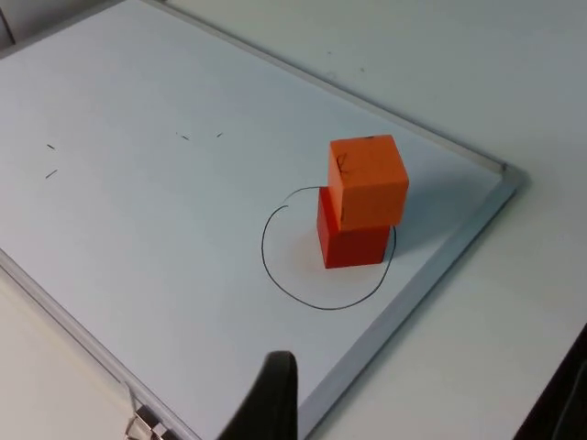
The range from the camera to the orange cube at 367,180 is 16.3 inches.
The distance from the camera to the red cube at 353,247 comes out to 18.3 inches.
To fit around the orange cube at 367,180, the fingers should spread 2.5 inches.
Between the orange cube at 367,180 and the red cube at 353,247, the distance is 2.9 inches.
